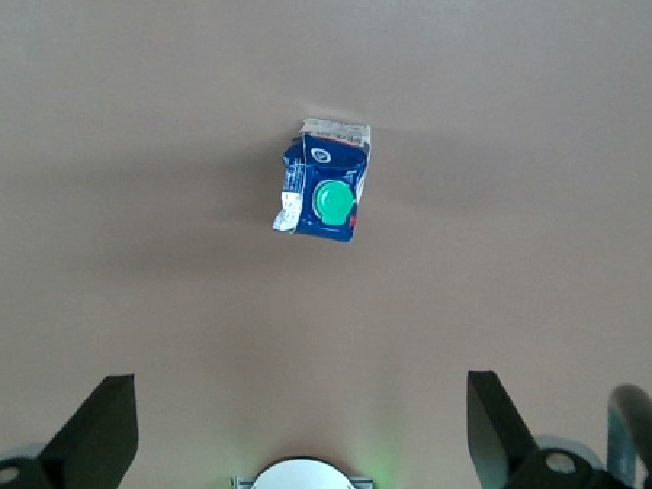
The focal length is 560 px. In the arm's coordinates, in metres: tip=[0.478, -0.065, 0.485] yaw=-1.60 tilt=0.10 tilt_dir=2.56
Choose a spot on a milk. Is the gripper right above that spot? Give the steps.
Milk: at (328, 202)
Spot straight below the gripper: (340, 181)
Offset right in the image ≈ -0.010 m
Offset up in the image ≈ -0.015 m
Image right, in the arm's axes = (cos(yaw), sin(yaw)) = (cos(-1.60), sin(-1.60)) = (-0.029, -1.000)
Image up, in the arm's axes = (-sin(yaw), cos(yaw)) = (1.000, -0.029)
Move = offset right × image right + offset up × image up = -0.010 × (-0.029, -1.000) + (-0.015) × (1.000, -0.029) = (-0.015, 0.010) m
Goal = tip + move = (0.478, -0.065) + (-0.015, 0.010) = (0.463, -0.055) m
Distance to move = √((-0.015)² + 0.010²) = 0.018 m
Lined up (within 0.02 m)? 0.018 < 0.02, so yes
